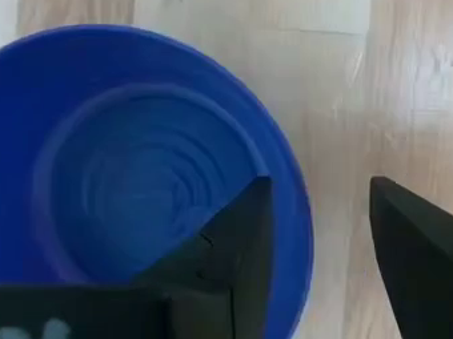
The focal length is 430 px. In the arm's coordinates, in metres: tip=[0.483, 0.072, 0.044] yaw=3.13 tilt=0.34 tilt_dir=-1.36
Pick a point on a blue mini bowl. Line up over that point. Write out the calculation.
Blue mini bowl: pixel (96, 138)
Where the gripper would land: (320, 163)
Offset right in the image ≈ -0.084 m
Offset up in the image ≈ 0.009 m
Image right, in the arm's axes = (cos(yaw), sin(yaw)) = (cos(3.13), sin(3.13)) = (-1.000, 0.012)
Image up, in the arm's axes = (-sin(yaw), cos(yaw)) = (-0.012, -1.000)
Move = offset right × image right + offset up × image up = -0.084 × (-1.000, 0.012) + 0.009 × (-0.012, -1.000) = (0.084, -0.010) m
Target = tip + move = (0.483, 0.072) + (0.084, -0.010) = (0.567, 0.062) m
Length of the move = √(0.084² + (-0.010)²) = 0.085 m
Lined up before moving (within 0.02 m)? 0.085 ≥ 0.02, so no
